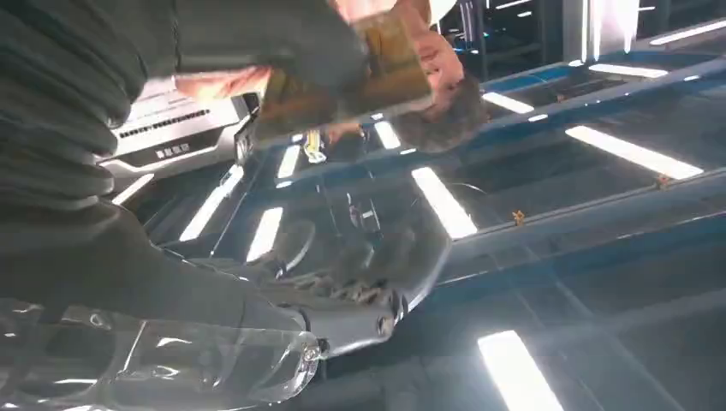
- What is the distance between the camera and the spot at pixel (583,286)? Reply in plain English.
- The distance between the lens and the spot at pixel (583,286) is 2.17 m.
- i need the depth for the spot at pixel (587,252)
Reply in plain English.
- From the lens, the spot at pixel (587,252) is about 2.21 m away.
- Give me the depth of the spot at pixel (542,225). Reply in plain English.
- The spot at pixel (542,225) sits 2.43 m from the camera.
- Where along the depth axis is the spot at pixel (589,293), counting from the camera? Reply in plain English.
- The spot at pixel (589,293) appears at a camera distance of 2.13 m.
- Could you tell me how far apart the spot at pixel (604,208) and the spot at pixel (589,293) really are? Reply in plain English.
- In the real scene, the spot at pixel (604,208) and the spot at pixel (589,293) are separated by 0.60 m, point to point.
